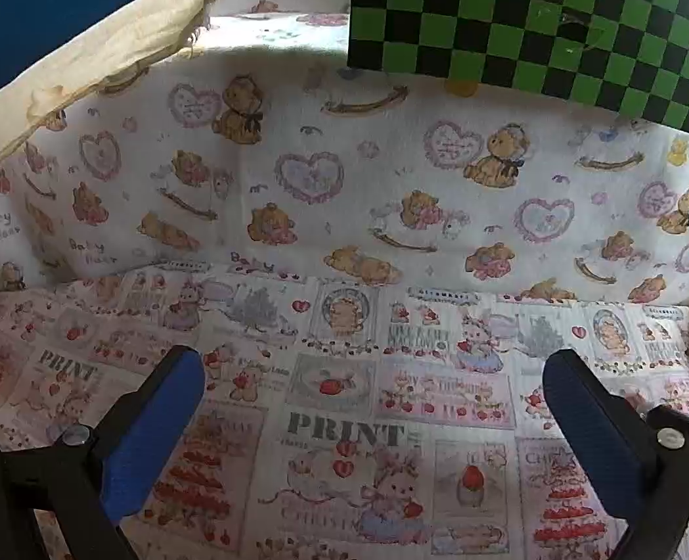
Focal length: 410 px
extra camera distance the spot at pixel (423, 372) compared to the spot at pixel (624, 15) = 10.5 cm
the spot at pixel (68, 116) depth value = 18.6 cm
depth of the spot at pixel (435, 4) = 11.7 cm
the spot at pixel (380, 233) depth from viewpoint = 22.6 cm
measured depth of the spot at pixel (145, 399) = 8.3 cm
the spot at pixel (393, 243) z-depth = 22.9 cm
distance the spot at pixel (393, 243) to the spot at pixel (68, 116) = 21.3 cm
